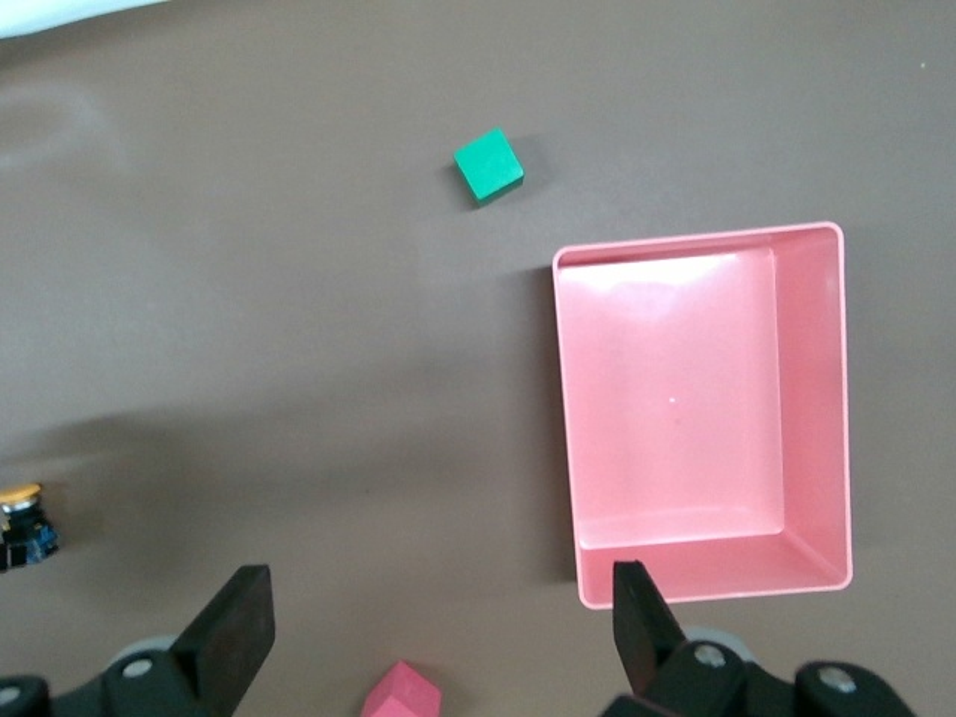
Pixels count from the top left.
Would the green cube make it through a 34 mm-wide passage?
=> no
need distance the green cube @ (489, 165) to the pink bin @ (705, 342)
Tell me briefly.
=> Best guess: 280 mm.
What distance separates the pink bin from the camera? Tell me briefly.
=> Close to 587 mm.
